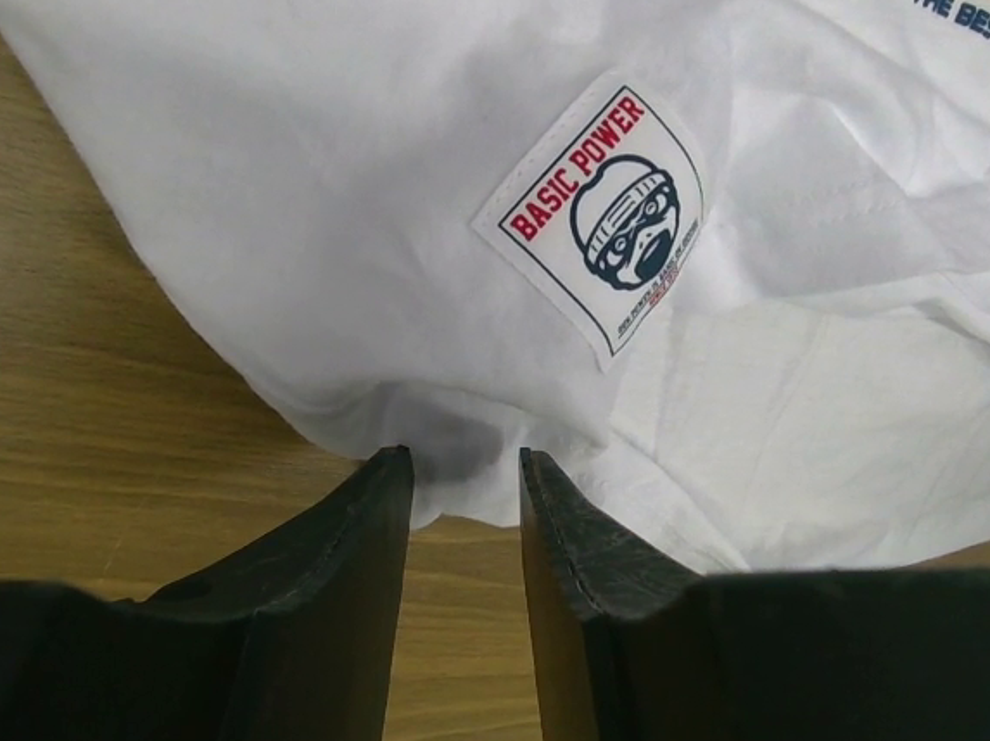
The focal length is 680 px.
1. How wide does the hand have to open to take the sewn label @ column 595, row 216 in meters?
0.039
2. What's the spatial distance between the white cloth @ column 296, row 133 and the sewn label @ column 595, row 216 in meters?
0.052
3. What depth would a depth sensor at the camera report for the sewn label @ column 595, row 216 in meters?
0.114
